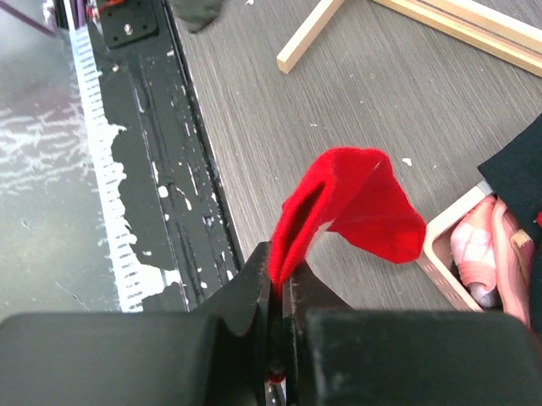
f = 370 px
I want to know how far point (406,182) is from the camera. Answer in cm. Close to 36.7 centimeters.
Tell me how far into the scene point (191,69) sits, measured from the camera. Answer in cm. It's 44.4 centimeters away.
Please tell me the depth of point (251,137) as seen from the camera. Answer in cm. 40.8 centimeters or so.
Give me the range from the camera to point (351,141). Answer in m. Roughly 0.387 meters from the viewpoint.
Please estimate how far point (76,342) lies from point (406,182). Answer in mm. The distance is about 370 millimeters.
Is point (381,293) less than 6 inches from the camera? No.
